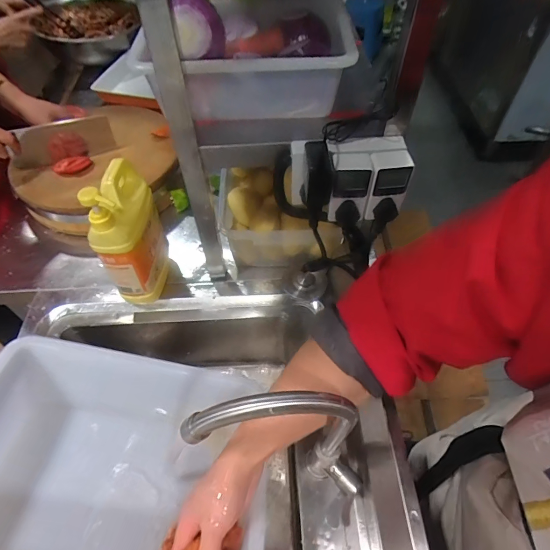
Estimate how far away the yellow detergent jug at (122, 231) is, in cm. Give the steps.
Endpoints: (110, 161), (154, 301)
Physical size ≈ 24.4 cm
Apparent size = √((154 − 110)² + (301 − 161)²) = 147 px
Focal length ≈ 370 px
Distance = focal length × physical size ÷ apparent size = 370 × 24.4 ÷ 147 = 61.4 cm
